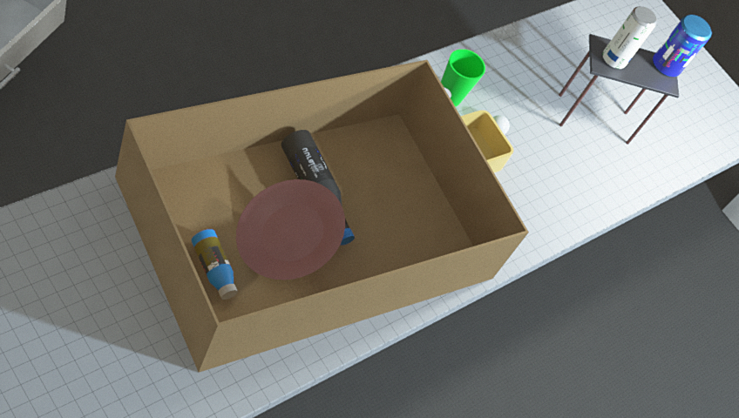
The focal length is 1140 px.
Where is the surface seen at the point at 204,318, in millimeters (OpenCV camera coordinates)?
(-258, 171, 1780)

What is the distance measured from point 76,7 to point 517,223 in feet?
4.958

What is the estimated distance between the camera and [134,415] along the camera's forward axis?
1.797 metres

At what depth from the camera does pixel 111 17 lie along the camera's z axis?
118.19 inches

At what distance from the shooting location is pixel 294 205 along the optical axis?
2.052 m

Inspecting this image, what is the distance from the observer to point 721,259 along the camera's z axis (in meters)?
3.177

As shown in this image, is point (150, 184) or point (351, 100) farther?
point (351, 100)

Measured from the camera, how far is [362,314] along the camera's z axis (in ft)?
6.531

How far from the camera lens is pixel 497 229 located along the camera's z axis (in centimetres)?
209.1

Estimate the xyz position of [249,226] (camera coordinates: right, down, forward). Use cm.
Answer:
(-21.4, 3.2, 204.0)

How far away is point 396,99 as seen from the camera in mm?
2242

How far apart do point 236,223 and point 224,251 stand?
0.211 feet

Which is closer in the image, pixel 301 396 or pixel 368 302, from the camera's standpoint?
pixel 368 302

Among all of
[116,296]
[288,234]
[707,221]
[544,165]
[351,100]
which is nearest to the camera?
[116,296]

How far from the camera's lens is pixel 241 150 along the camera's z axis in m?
2.135

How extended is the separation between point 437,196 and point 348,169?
0.602 feet

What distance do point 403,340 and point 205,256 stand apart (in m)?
0.897
